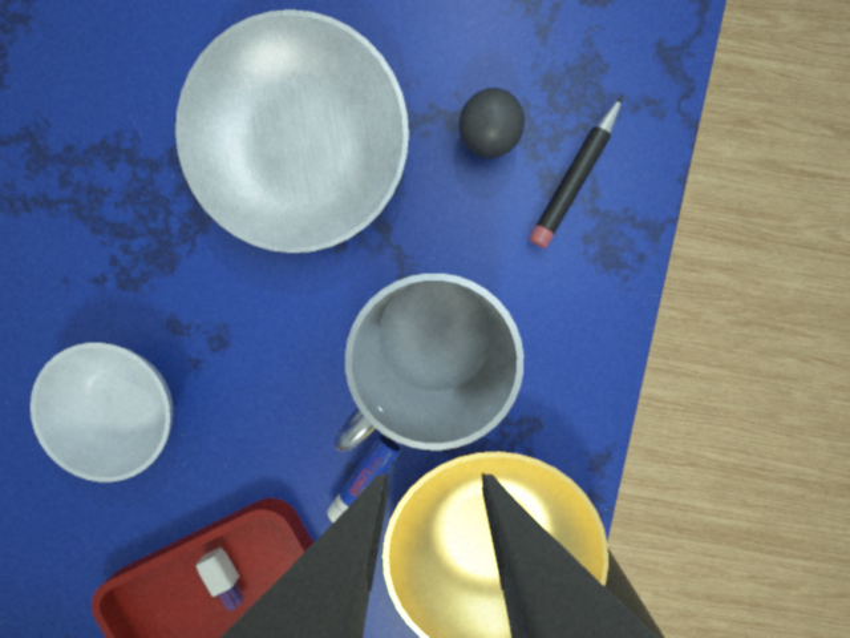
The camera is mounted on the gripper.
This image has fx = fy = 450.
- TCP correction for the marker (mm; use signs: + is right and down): (89, -102)
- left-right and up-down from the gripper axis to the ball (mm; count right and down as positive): (33, -128)
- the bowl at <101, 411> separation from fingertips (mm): 304
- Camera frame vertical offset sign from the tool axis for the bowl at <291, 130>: up
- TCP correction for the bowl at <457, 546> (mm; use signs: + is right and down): (18, 150)
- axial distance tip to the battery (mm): 168
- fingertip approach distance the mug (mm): 187
